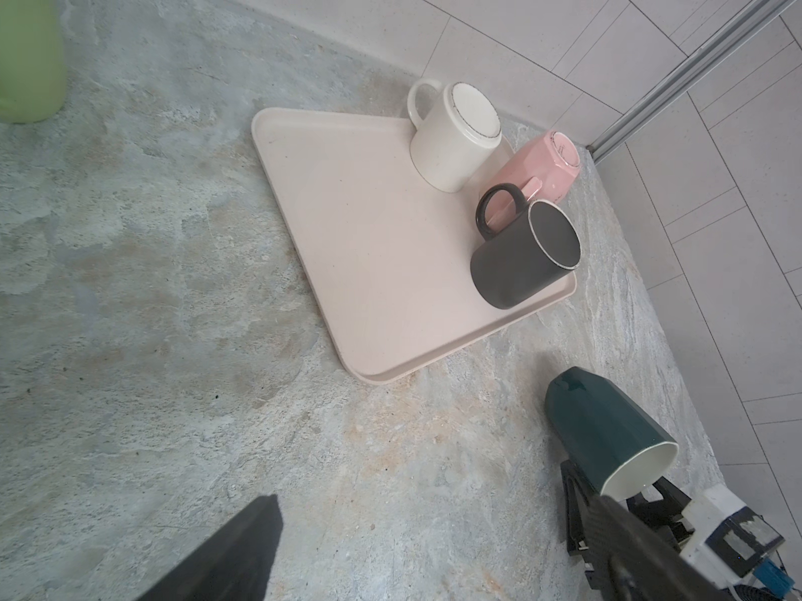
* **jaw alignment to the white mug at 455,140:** 0.021 metres right, 0.082 metres up
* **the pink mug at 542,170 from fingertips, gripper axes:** 0.120 metres right, 0.054 metres up, 0.348 metres forward
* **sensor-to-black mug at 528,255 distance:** 0.337 metres
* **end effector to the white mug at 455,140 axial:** 0.345 metres
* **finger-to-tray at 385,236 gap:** 0.291 metres
